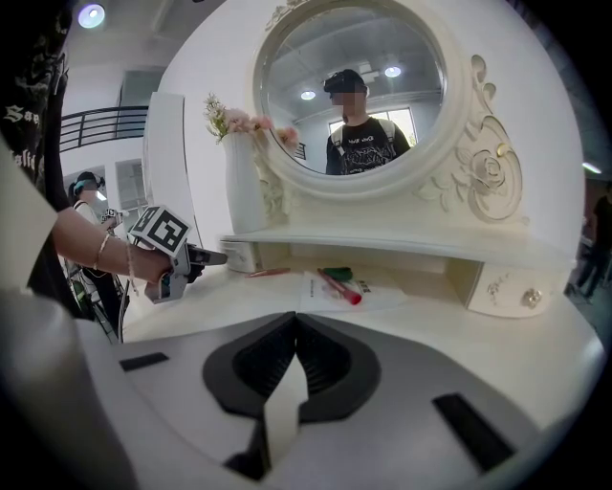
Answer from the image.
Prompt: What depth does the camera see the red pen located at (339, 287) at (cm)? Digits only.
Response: 22.2

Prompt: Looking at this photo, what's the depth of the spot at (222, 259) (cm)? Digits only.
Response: 30.0

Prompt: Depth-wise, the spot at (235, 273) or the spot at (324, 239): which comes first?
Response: spot at (324, 239)

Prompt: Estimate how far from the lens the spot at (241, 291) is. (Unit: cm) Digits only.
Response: 25.8

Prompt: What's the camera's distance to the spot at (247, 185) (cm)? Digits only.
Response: 29.9

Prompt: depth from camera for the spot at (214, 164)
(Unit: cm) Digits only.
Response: 55.6

